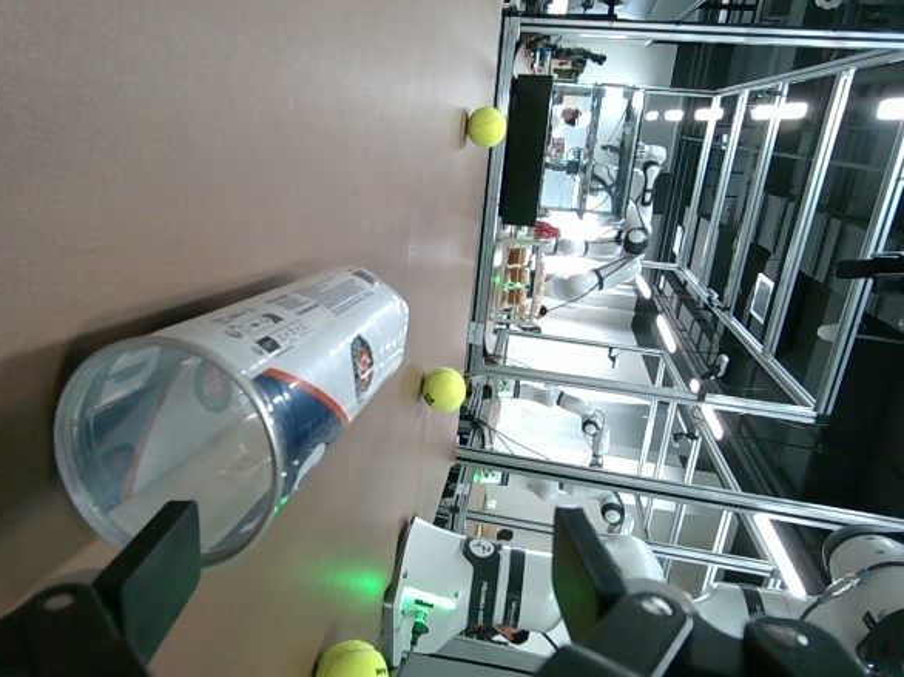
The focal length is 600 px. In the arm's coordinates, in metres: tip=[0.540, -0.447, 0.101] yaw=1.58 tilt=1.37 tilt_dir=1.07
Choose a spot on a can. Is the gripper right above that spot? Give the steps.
Can: pixel (213, 410)
Spot straight below the gripper: (47, 475)
Offset right in the image ~ 0.068 m
Offset up in the image ~ -0.032 m (measured in the arm's xy plane; from this camera angle, the point appears above the landing spot)
Image right, in the arm's axes = (cos(yaw), sin(yaw)) = (cos(1.58), sin(1.58)) = (-0.009, 1.000)
Image up, in the arm's axes = (-sin(yaw), cos(yaw)) = (-1.000, -0.009)
Move = offset right * image right + offset up * image up = 0.068 * (-0.009, 1.000) + (-0.032) * (-1.000, -0.009) = (0.031, 0.068) m
Target = tip + move = (0.540, -0.447) + (0.031, 0.068) = (0.571, -0.379) m
Length of the move = sqrt(0.031**2 + 0.068**2) = 0.075 m
Lined up (within 0.02 m)? 0.075 >= 0.02, so no
